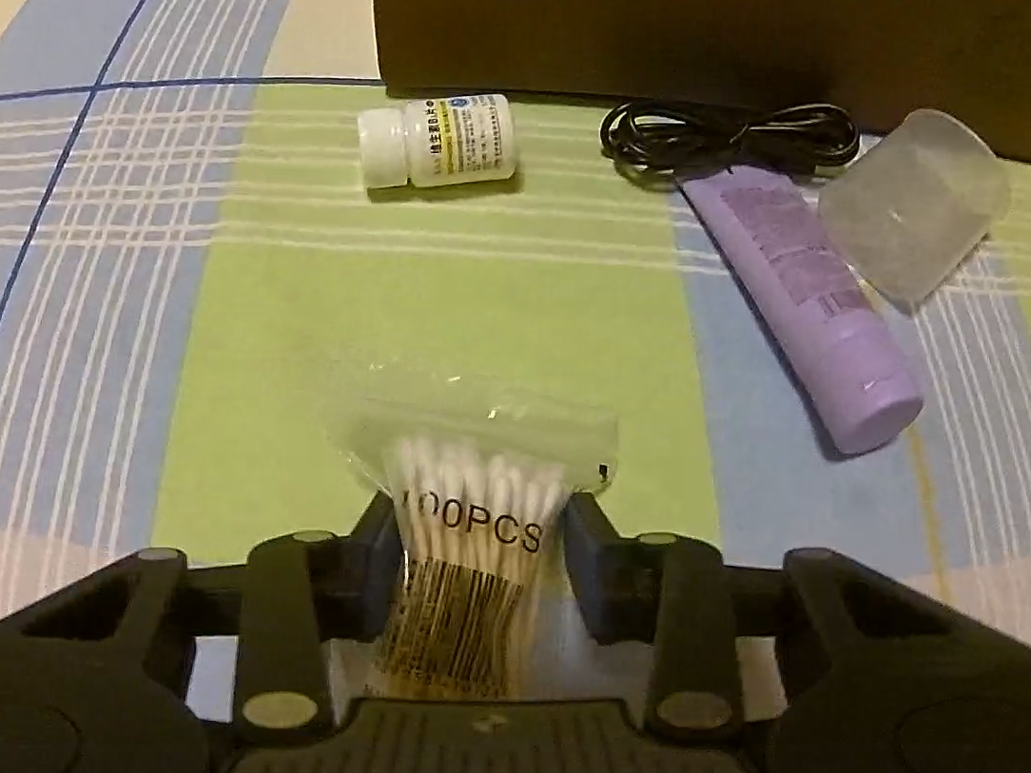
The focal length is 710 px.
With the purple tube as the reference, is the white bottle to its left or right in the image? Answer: Left.
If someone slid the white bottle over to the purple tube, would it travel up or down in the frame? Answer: Down.
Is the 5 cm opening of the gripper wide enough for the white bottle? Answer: Yep.
